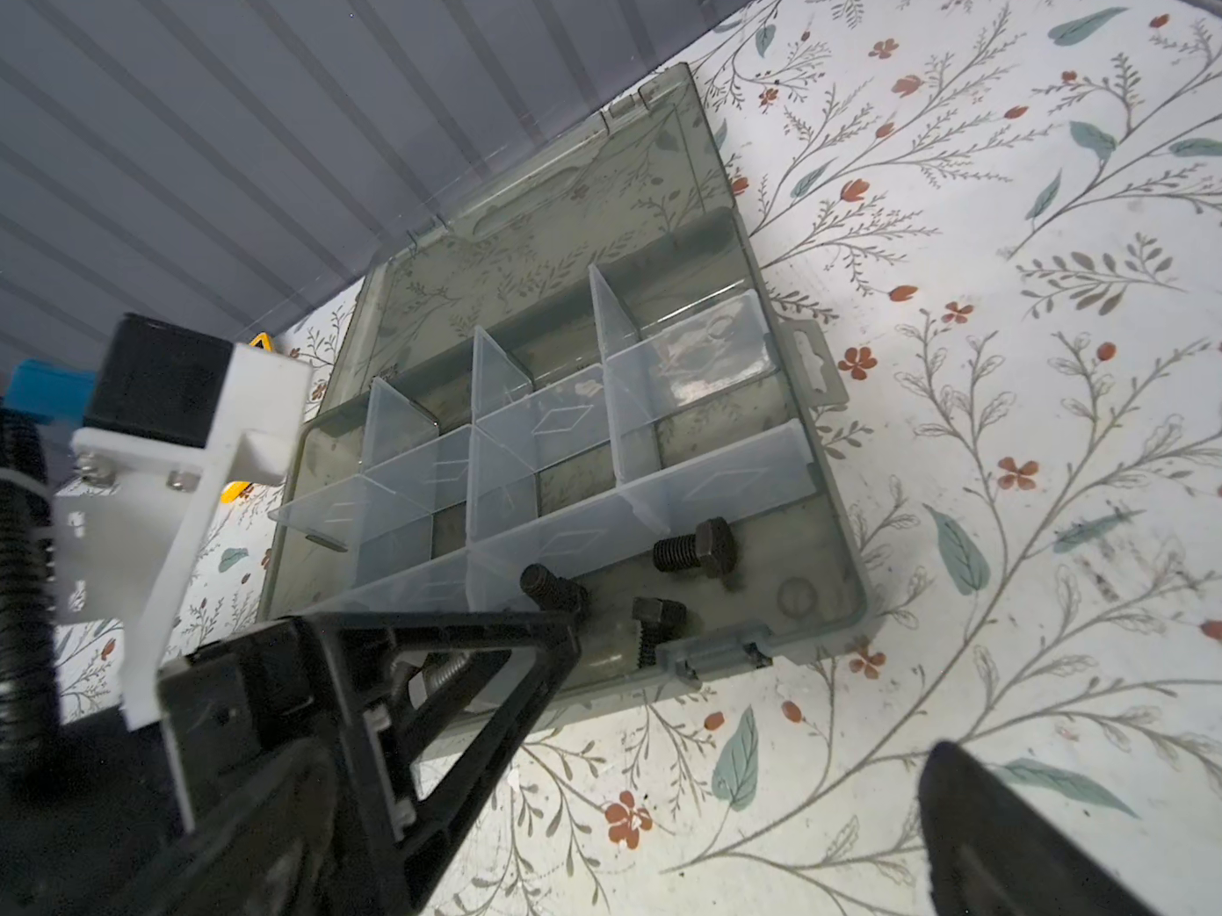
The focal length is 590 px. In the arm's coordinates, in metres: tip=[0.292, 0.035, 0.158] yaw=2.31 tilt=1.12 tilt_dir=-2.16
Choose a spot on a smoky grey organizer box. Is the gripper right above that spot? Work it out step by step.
Smoky grey organizer box: at (578, 392)
Going straight down, the gripper lands at: (812, 819)
Error right in the image ≈ -0.069 m
Error up in the image ≈ 0.163 m
Image right, in the arm's axes = (cos(yaw), sin(yaw)) = (cos(2.31), sin(2.31)) = (-0.674, 0.739)
Image up, in the arm's axes = (-sin(yaw), cos(yaw)) = (-0.739, -0.674)
Move = error right * image right + error up * image up = -0.069 * (-0.674, 0.739) + 0.163 * (-0.739, -0.674) = (-0.074, -0.161) m
New position = tip + move = (0.292, 0.035) + (-0.074, -0.161) = (0.218, -0.126) m
Length of the move = sqrt((-0.074)^2 + (-0.161)^2) = 0.177 m
Lined up (within 0.02 m)? 0.177 >= 0.02, so no
